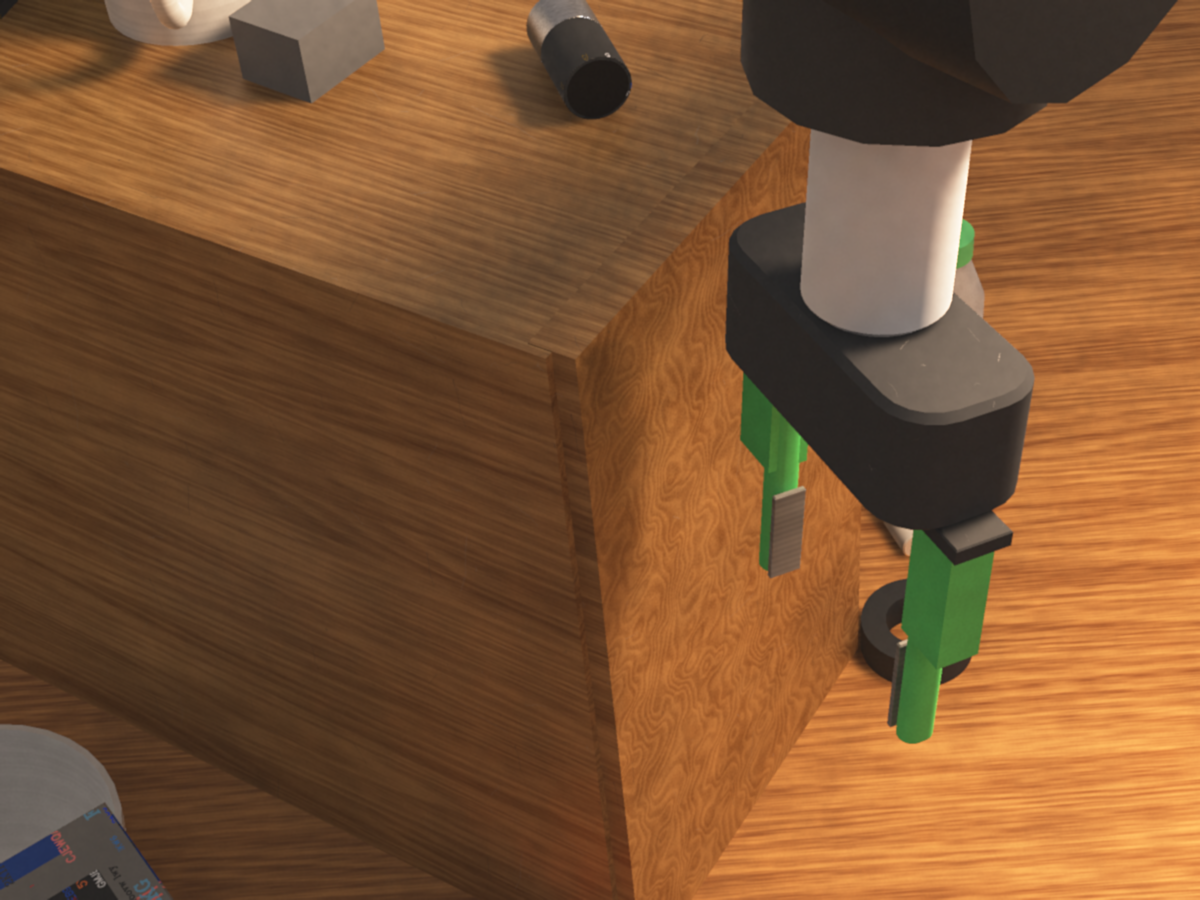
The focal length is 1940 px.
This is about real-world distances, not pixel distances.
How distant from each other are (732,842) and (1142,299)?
1.510 ft

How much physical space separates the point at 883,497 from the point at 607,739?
0.780 ft

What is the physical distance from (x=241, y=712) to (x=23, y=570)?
13.2cm

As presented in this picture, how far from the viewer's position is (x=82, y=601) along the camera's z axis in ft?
3.020

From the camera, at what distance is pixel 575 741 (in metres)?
0.755

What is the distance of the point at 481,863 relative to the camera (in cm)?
86.7

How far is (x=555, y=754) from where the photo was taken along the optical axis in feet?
2.526

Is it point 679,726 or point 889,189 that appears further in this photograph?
point 679,726

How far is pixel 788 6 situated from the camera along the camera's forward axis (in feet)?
1.570

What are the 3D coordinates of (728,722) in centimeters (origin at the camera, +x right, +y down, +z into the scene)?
(5.6, 11.9, 84.9)

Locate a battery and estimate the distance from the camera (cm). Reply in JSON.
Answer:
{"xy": [579, 57], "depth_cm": 69.5}

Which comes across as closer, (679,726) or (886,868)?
(679,726)

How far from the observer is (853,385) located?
540 millimetres

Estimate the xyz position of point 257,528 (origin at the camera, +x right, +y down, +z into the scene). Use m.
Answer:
(-0.138, 0.032, 0.784)

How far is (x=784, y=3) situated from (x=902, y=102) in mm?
38

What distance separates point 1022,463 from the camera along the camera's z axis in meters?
1.071

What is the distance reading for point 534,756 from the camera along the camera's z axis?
780 millimetres

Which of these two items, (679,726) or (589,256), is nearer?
(589,256)
